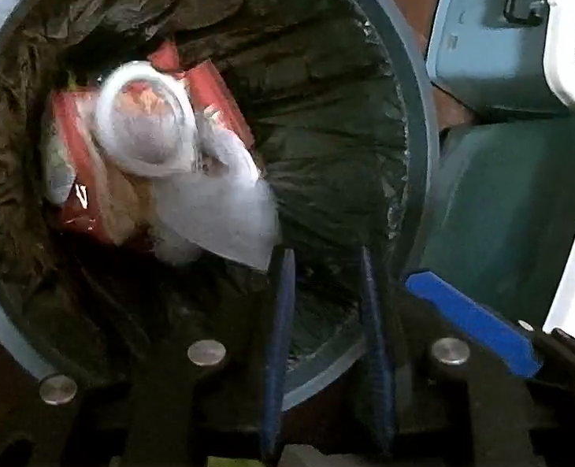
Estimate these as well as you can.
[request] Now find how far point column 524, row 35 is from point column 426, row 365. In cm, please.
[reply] 55.8 centimetres
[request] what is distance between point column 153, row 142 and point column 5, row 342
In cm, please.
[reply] 24.0 centimetres
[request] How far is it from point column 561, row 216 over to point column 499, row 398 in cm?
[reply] 49.0 centimetres
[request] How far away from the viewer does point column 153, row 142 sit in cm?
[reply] 38.3 centimetres
